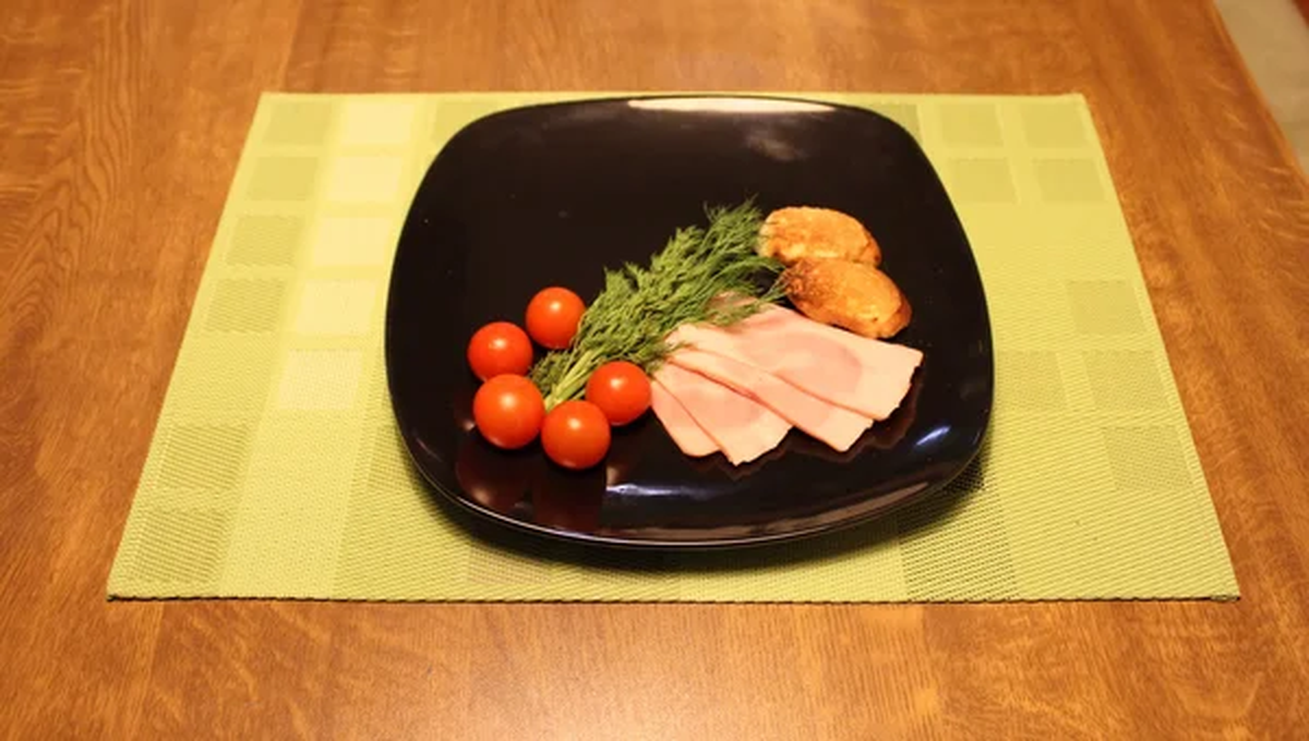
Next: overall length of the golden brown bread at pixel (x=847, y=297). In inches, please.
Roughly 2.4 in.
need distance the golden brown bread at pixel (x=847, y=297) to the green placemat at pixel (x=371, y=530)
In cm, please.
About 23.3 cm.
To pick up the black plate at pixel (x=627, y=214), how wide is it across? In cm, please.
About 28.1 cm, judging by the image.
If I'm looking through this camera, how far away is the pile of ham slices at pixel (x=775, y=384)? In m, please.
Its depth is about 0.647 m.
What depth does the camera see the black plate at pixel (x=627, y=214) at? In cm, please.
I'd say 72.7 cm.
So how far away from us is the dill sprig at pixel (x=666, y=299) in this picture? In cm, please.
66.8 cm or so.
